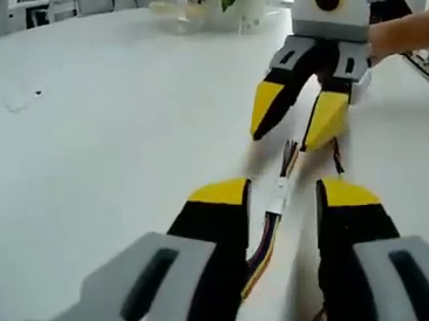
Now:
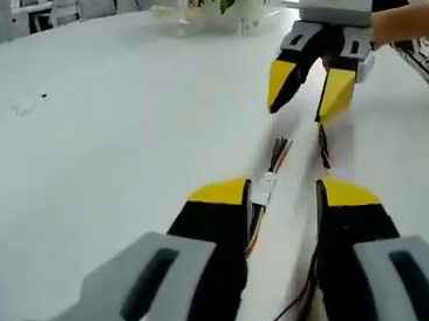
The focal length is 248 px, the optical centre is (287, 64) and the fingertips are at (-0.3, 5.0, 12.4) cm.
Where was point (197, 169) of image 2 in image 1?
[196, 168]
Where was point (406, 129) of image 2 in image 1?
[412, 132]
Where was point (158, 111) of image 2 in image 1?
[157, 112]
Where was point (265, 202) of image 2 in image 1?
[279, 209]
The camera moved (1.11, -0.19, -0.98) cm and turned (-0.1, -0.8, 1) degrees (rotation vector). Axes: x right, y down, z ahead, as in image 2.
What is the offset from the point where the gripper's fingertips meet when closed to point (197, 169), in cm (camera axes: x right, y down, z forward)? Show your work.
In image 1: (196, 168)
Lens distortion: too large to triangulate
Depth ≈ 18.4 cm
Right of the camera ≈ -7.5 cm
Down from the camera ≈ 8.7 cm
Offset = (right, down, depth) - fingertips = (-7.5, 8.7, 18.4) - (-0.3, 5.0, 12.4) = (-7.2, 3.7, 6.0) cm
Would the fingertips close on that exact spot? no
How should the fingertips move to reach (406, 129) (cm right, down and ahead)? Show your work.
In image 1: (412, 132)
Lens distortion: too large to triangulate
Depth ≈ 28.5 cm
Right of the camera ≈ 15.3 cm
Down from the camera ≈ 8.3 cm
Offset = (right, down, depth) - fingertips = (15.3, 8.3, 28.5) - (-0.3, 5.0, 12.4) = (15.6, 3.3, 16.1) cm
Would the fingertips close on that exact spot? no
